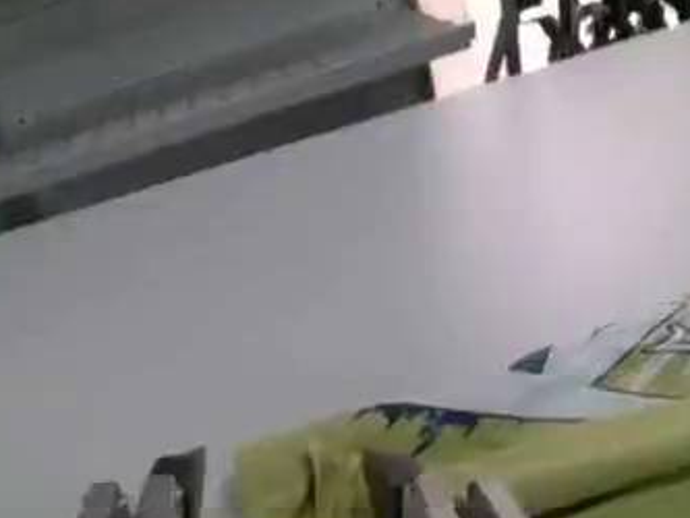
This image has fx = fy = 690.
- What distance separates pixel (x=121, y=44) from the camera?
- Relative to the camera, pixel (x=121, y=44) sits at a depth of 1368 mm.
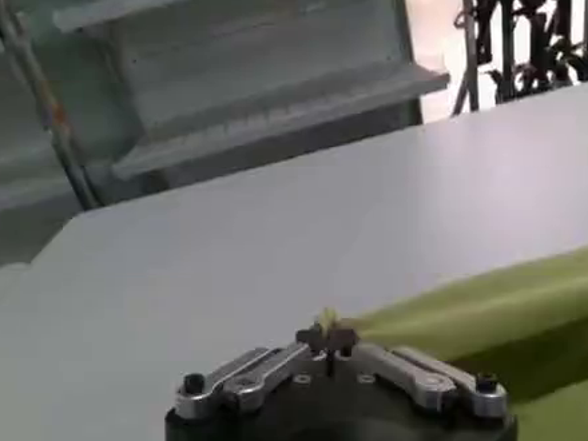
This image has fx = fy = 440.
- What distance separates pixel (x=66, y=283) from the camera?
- Relative to the camera, pixel (x=66, y=283) sits at a depth of 470 mm.
